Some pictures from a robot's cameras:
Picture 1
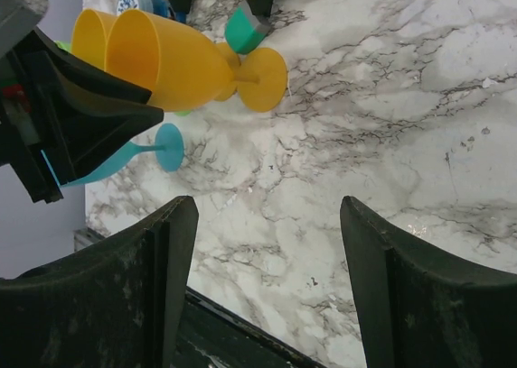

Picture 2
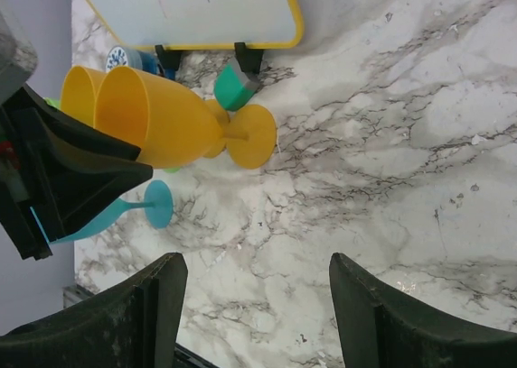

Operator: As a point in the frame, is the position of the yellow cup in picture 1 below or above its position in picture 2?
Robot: above
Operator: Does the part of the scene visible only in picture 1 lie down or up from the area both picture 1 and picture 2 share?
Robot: down
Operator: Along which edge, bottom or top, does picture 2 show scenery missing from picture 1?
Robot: top
